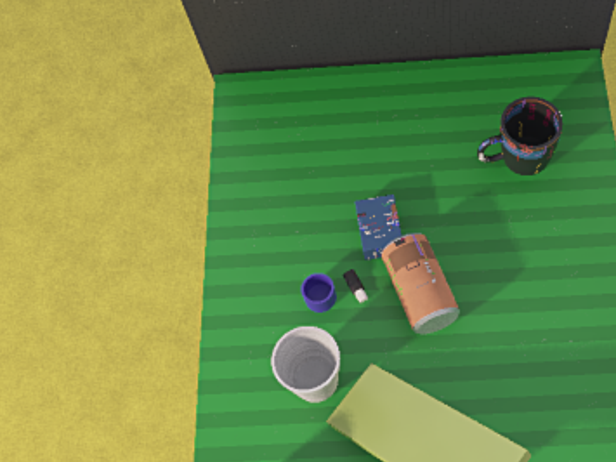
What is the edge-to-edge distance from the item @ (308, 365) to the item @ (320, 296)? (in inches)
2.4
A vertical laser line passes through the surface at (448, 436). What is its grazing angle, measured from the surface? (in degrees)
62
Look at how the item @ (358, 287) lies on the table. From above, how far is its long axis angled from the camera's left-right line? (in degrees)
64
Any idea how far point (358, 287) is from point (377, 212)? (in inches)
4.2
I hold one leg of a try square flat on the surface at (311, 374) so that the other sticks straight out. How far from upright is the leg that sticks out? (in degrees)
1
